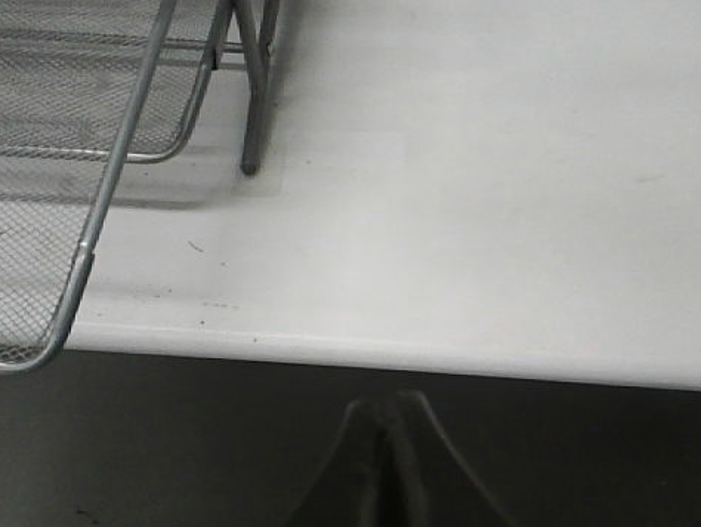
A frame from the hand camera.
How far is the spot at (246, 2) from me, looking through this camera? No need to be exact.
43 cm
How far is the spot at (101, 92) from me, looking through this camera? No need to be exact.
48 cm
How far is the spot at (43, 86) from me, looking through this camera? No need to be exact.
49 cm
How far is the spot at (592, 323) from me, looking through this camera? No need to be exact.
39 cm
